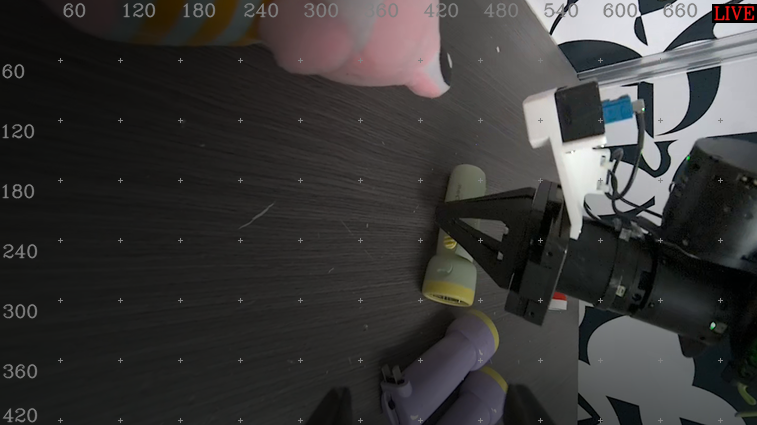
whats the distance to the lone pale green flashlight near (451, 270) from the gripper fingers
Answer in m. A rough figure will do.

~0.20 metres.

